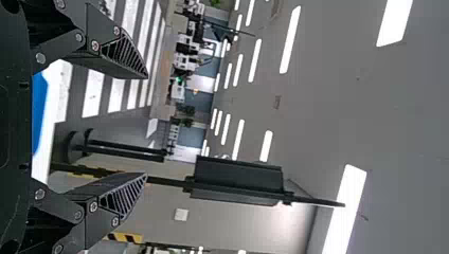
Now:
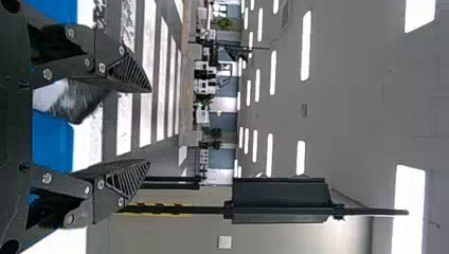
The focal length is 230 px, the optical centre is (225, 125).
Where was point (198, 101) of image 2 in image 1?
[176, 75]
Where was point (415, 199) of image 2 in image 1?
[354, 195]
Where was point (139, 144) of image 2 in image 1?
[108, 109]
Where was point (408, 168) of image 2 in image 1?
[353, 168]
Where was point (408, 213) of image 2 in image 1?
[344, 205]
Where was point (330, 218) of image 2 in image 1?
[280, 203]
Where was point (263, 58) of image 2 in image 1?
[247, 44]
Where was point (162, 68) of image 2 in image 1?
[143, 34]
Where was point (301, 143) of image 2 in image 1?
[269, 133]
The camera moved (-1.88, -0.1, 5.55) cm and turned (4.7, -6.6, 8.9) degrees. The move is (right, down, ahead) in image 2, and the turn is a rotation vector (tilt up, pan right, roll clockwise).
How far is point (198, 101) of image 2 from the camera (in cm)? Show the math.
Same point in image 1: (176, 75)
Lens distortion: small
With the camera's turn undone = (176, 75) rotated by (-4.7, 6.6, -8.9) degrees = (198, 101)
Disparity in x = 198 - 198 = 0 px, too small to triangulate
Estimated depth ≈ 917.3 cm
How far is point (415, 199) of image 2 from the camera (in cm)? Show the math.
Same point in image 1: (354, 195)
Lens distortion: small
With the camera's turn undone = (354, 195) rotated by (-4.7, 6.6, -8.9) degrees = (408, 197)
Disparity in x = 408 - 415 = -7 px, too small to triangulate
Estimated depth ≈ 183.7 cm
